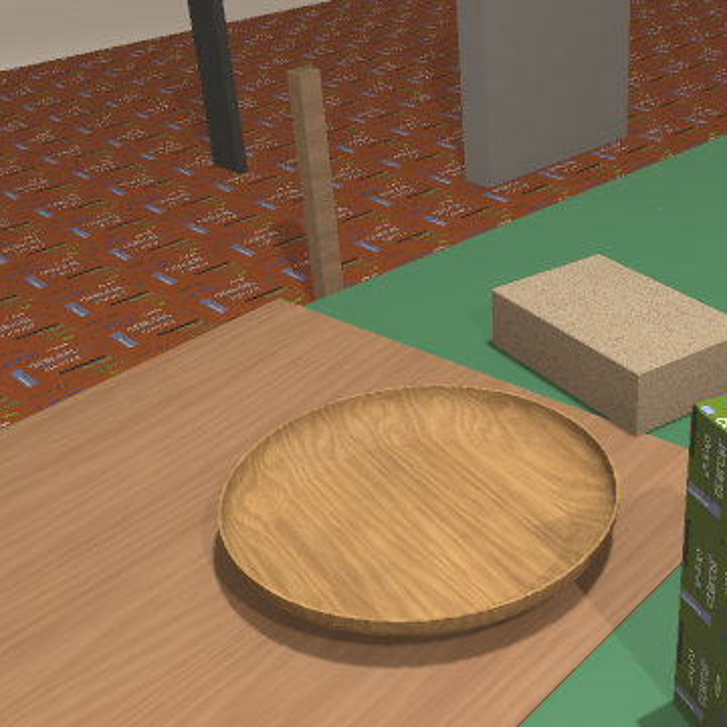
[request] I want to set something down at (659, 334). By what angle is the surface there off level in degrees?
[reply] 0 deg
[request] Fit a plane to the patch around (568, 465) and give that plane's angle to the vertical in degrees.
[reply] 62 deg
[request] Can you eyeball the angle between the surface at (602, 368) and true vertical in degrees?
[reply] 1 deg
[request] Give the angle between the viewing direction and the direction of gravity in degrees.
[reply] 62 deg
